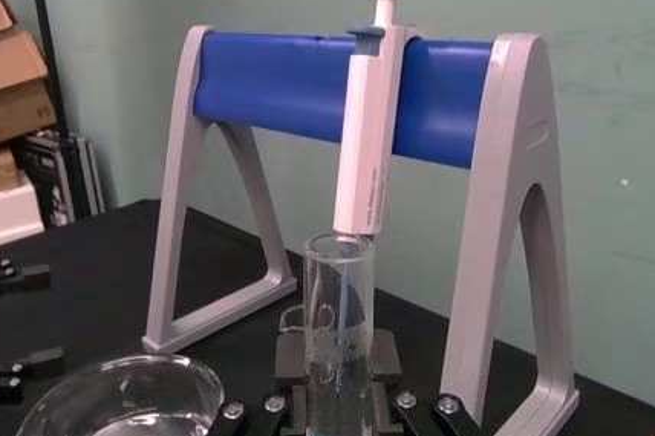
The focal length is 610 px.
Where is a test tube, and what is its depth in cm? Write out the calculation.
Pixel: (340, 259)
Edge pixels: (306, 352), (369, 352)
Size in pixels = 369 − 306 = 63 px
Physical size ≈ 1.6 cm
Depth = focal length × physical size / size in pixels = 610 × 1.6 / 63 = 15.5 cm
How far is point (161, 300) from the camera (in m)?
0.507
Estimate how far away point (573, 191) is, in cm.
72.0
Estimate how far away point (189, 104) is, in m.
0.494
